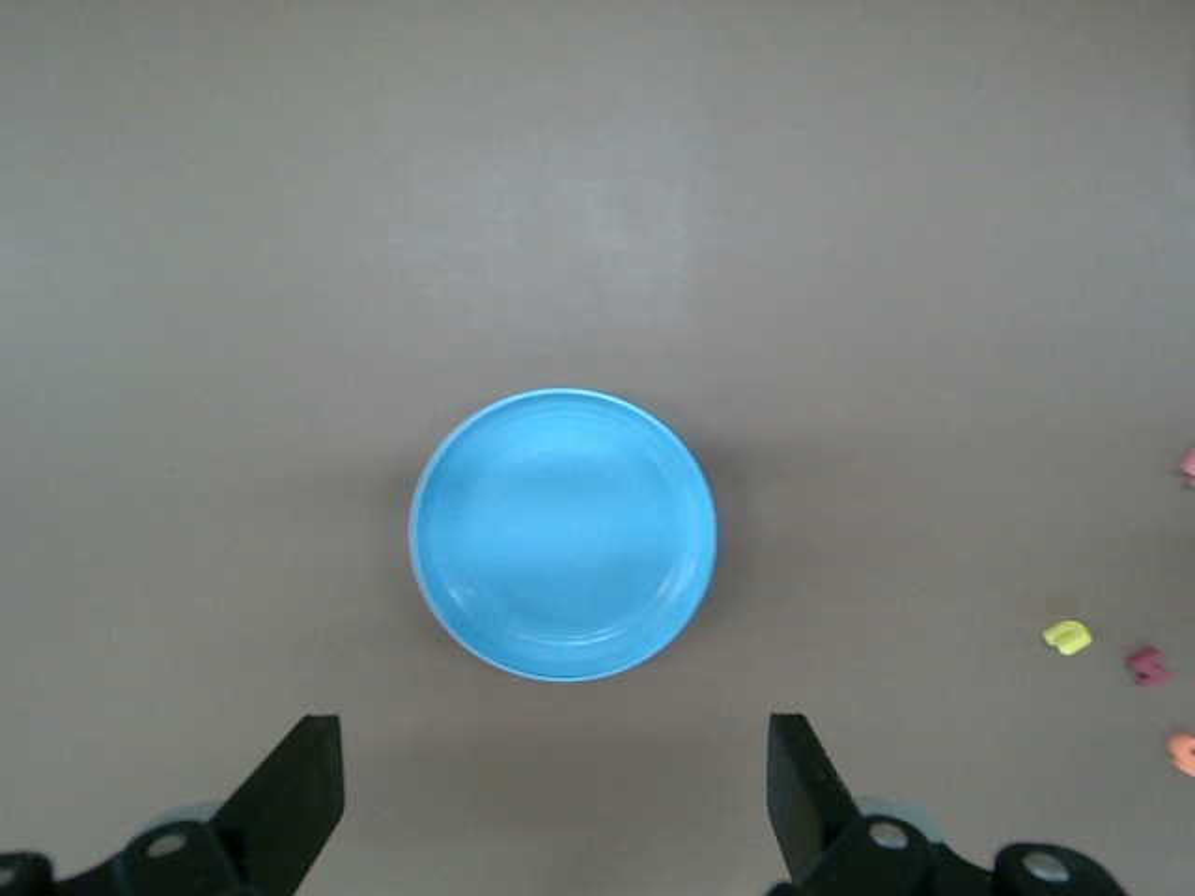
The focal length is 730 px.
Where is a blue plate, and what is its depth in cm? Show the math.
Location: (566, 531)
Edges: (409, 534), (716, 534)
Apparent size = 716 - 409 = 307 px
Actual size ≈ 19.9 cm
Distance from the camera = focal length × actual size / apparent size = 730 × 19.9 / 307 = 47.3 cm
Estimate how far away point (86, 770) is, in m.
0.519
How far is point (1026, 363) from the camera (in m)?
0.482
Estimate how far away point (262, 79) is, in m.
0.441
